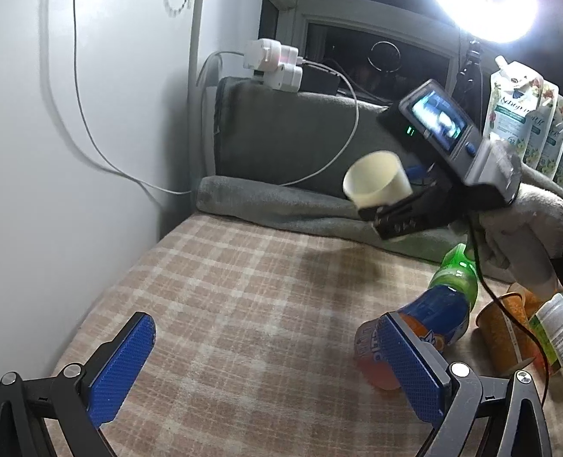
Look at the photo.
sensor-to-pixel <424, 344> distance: 8 cm
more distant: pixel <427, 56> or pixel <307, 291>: Pixel <427, 56>
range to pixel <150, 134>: 32 cm
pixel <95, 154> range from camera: 23 cm
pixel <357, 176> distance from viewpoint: 24 cm
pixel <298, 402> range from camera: 17 cm
